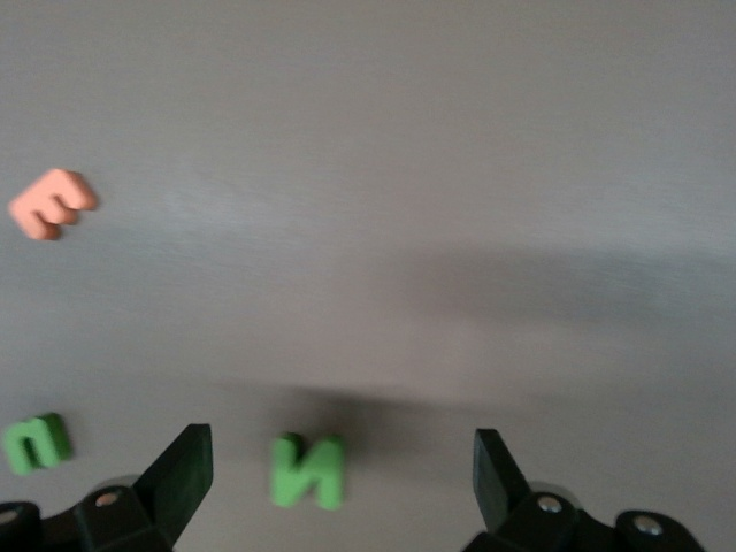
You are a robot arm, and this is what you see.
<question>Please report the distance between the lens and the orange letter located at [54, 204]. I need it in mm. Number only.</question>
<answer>200</answer>
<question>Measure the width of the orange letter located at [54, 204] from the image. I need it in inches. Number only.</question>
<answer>0.9</answer>
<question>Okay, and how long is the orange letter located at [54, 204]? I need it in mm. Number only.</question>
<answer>36</answer>
